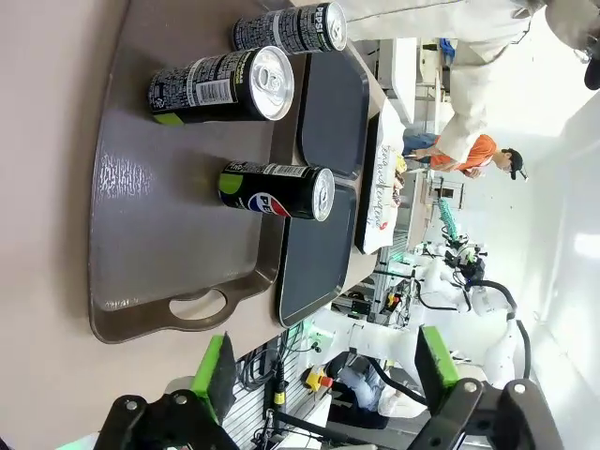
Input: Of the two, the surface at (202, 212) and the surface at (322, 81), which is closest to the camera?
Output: the surface at (202, 212)
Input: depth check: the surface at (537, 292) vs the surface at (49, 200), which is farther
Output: the surface at (537, 292)
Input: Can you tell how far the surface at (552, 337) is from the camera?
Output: ~330.8 centimetres
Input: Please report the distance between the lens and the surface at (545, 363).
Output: ~323.5 centimetres
